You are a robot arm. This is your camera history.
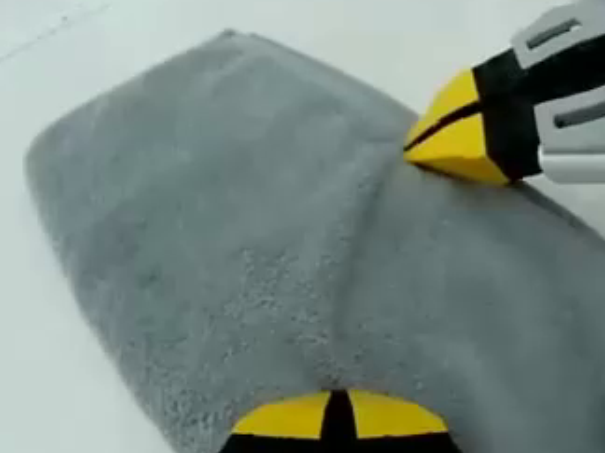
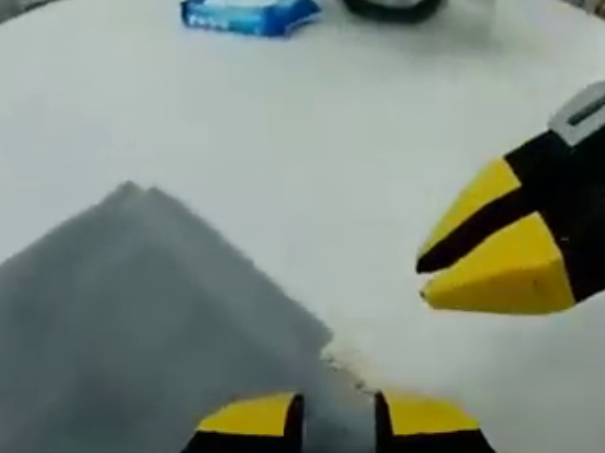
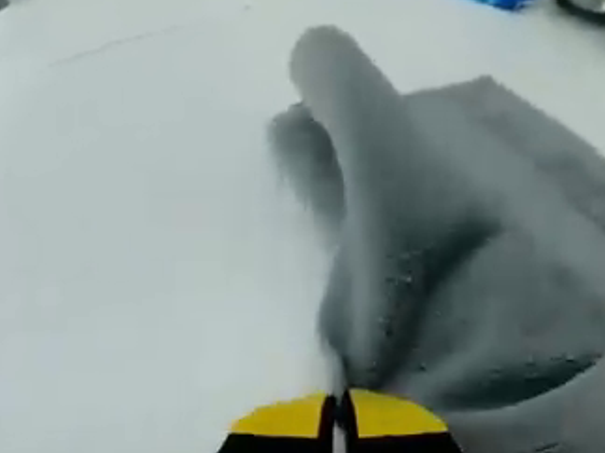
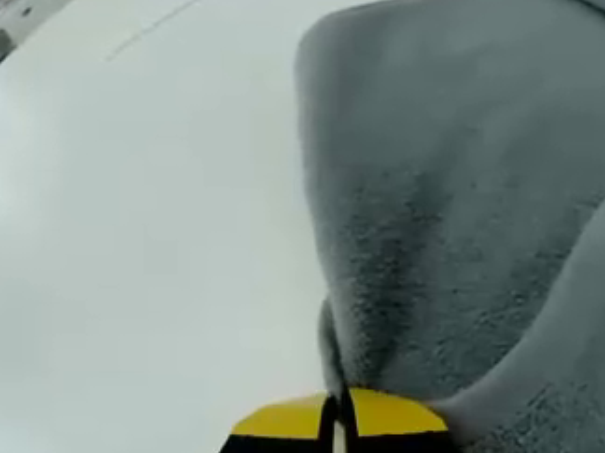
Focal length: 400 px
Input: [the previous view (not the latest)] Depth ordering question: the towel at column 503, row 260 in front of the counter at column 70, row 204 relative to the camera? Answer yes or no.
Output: Yes
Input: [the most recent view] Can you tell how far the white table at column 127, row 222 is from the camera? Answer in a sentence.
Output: It's roughly 210 mm from the lens.
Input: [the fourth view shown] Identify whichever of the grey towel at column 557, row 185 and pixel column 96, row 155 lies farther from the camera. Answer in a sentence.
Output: Pixel column 96, row 155 is further.
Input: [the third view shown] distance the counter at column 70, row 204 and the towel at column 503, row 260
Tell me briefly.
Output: 224 mm or so.
